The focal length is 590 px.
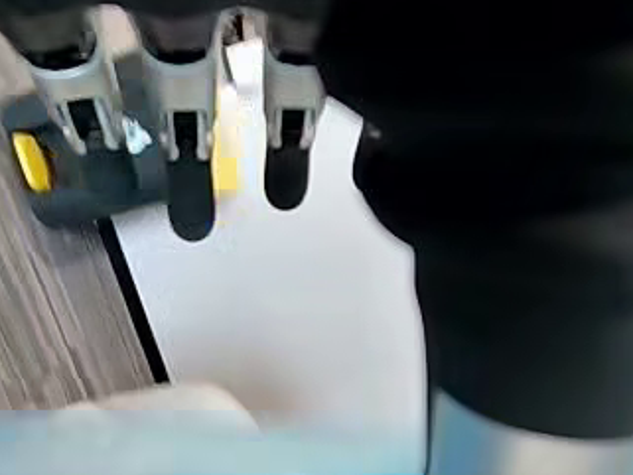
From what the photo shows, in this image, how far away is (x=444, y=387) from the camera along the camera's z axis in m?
0.07

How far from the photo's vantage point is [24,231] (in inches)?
40.72

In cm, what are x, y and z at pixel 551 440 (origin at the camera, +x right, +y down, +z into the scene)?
(2.3, 2.0, 5.9)

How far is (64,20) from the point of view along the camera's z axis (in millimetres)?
115

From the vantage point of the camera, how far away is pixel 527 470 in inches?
2.41

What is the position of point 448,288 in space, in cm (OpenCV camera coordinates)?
(1.3, 0.5, 6.0)

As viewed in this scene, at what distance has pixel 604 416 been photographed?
0.188 ft

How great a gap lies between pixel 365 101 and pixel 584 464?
42 mm

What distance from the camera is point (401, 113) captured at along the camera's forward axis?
5.9cm

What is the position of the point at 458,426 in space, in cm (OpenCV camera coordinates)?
(1.5, 2.0, 6.4)

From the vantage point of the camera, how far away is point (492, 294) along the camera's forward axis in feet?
0.19

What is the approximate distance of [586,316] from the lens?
0.175ft

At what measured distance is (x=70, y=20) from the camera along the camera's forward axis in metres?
0.12
